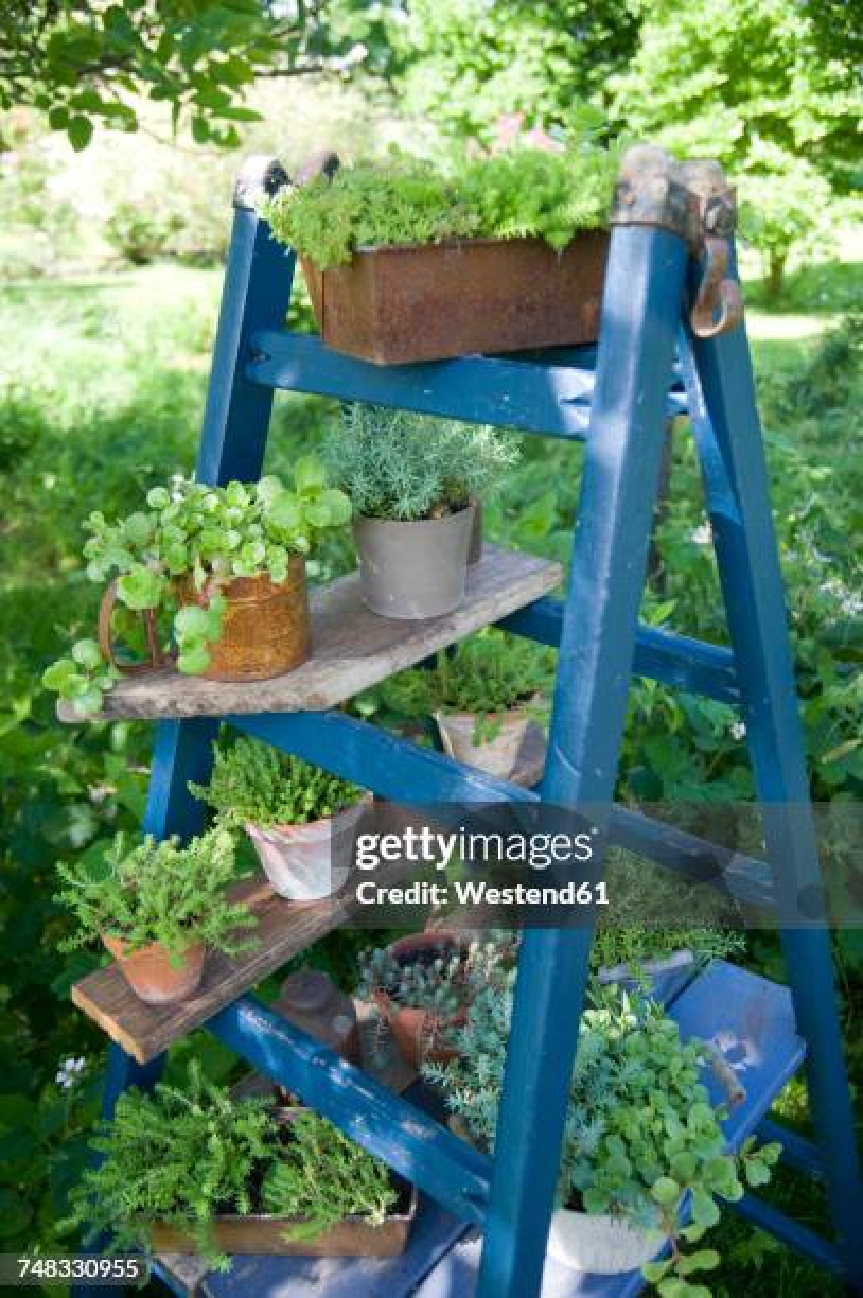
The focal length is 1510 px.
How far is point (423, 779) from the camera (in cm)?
118.4
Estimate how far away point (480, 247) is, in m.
1.14
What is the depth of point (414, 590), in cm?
129.3
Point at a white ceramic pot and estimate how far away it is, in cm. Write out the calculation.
Location: (308, 853)
Edge pixels: (266, 872), (370, 800)
Span in pixels = √((370 - 266)² + (872 - 800)²) = 126 px
Real span ≈ 11.9 cm
Distance = focal length × real span / span in pixels = 1510 × 11.9 / 126 = 142.6 cm
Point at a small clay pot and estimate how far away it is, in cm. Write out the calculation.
Location: (423, 1023)
Edge pixels: (418, 1067), (427, 932)
Span in pixels = √((427 - 418)² + (1067 - 932)²) = 135 px
Real span ≈ 13.3 cm
Distance = focal length × real span / span in pixels = 1510 × 13.3 / 135 = 148.8 cm
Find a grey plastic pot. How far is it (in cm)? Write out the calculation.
Location: (414, 563)
Edge pixels: (361, 580), (469, 546)
Span in pixels = √((469 - 361)² + (580 - 546)²) = 113 px
Real span ≈ 9.7 cm
Distance = focal length × real span / span in pixels = 1510 × 9.7 / 113 = 129.6 cm
